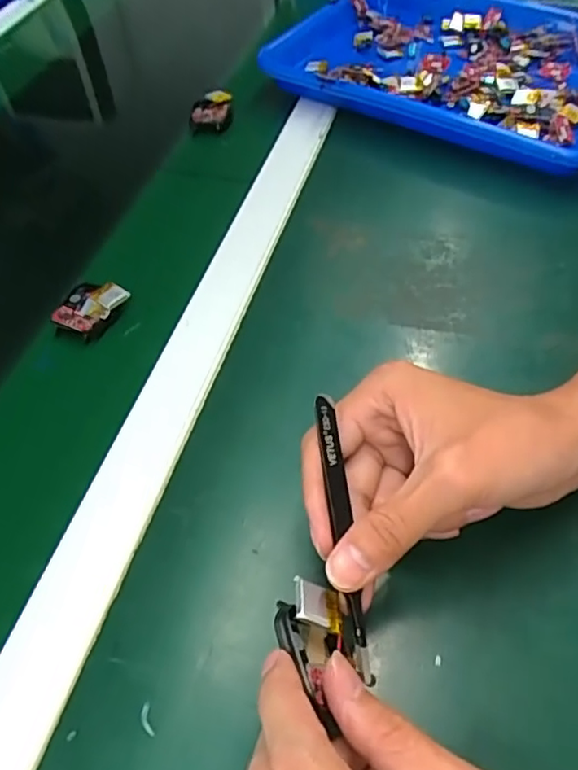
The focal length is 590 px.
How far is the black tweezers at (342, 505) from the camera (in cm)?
25.5
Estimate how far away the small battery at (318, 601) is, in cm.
23.9
